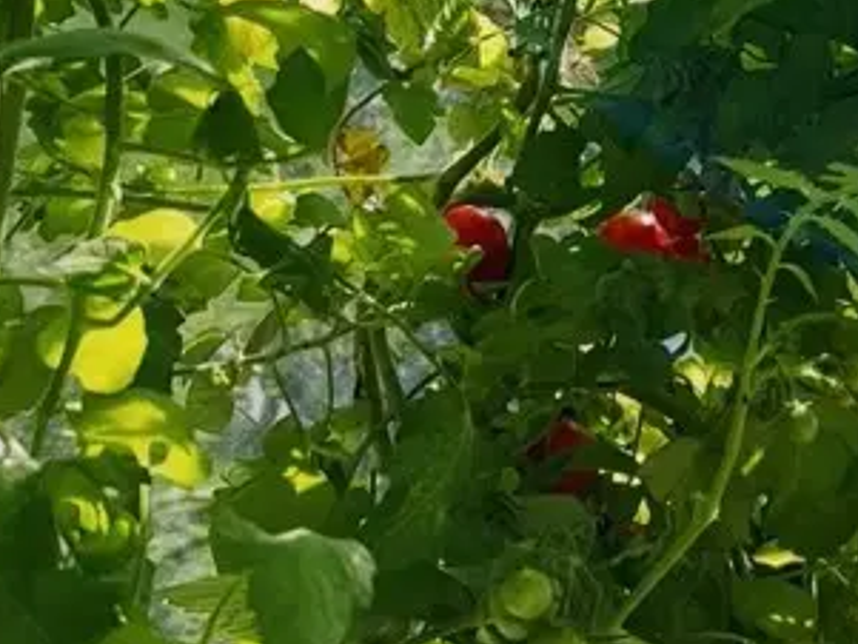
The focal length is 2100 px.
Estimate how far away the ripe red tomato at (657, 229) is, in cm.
79.9
